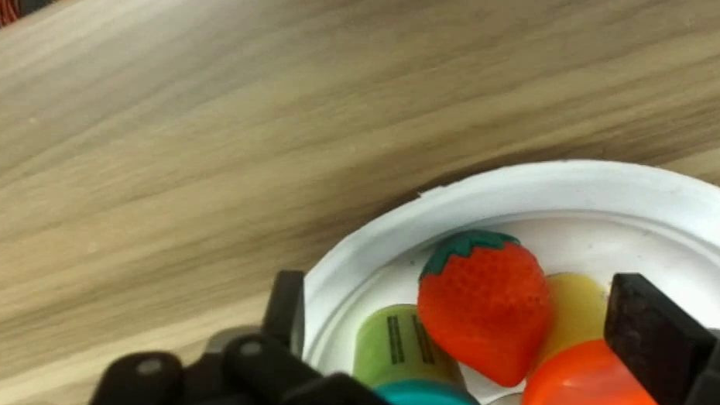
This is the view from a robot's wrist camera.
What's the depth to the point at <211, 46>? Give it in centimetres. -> 18cm
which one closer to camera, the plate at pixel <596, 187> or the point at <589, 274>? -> the plate at pixel <596, 187>
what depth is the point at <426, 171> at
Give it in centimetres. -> 20cm
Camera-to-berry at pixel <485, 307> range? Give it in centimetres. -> 17cm
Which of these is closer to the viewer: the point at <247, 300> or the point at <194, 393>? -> the point at <194, 393>
